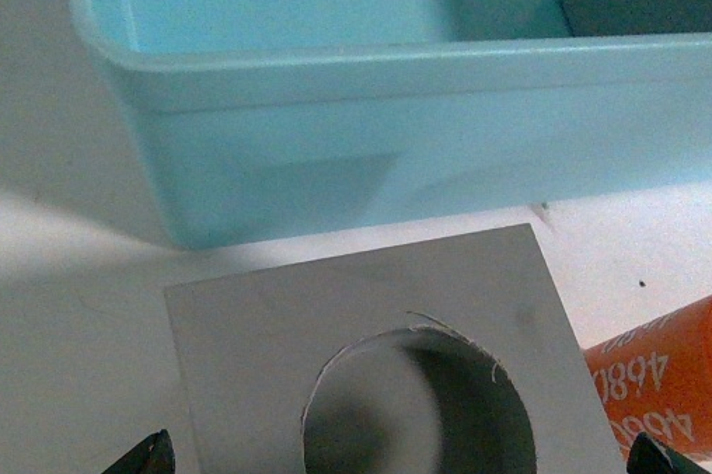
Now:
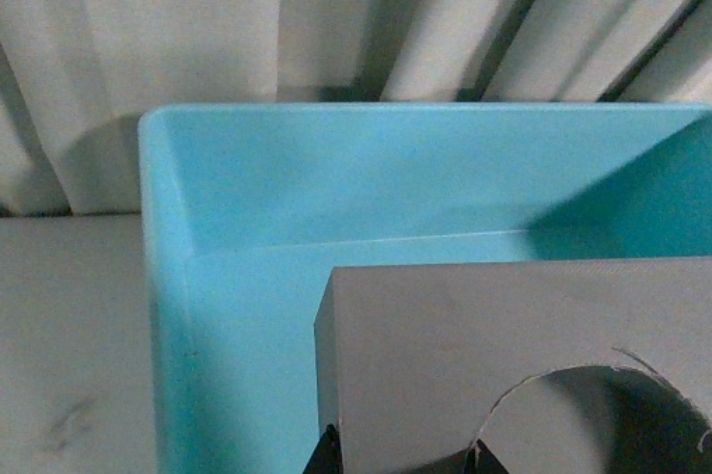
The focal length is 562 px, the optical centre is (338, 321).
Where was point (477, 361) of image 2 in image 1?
moved
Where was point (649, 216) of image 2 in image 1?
out of view
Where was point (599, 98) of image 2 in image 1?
out of view
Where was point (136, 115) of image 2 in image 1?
out of view
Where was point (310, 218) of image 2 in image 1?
out of view
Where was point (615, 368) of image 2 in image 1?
moved
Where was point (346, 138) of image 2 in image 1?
out of view
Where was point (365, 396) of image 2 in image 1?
moved
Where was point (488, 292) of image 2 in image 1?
moved
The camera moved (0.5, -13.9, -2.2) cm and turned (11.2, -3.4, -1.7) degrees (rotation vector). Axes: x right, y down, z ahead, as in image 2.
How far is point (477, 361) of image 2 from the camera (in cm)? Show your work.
Same point in image 1: it moved, so can't triangulate
Estimated depth ≈ 9.6 cm
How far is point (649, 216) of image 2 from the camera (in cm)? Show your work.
Same point in image 1: out of view, so can't triangulate
Estimated depth ≈ 36.0 cm
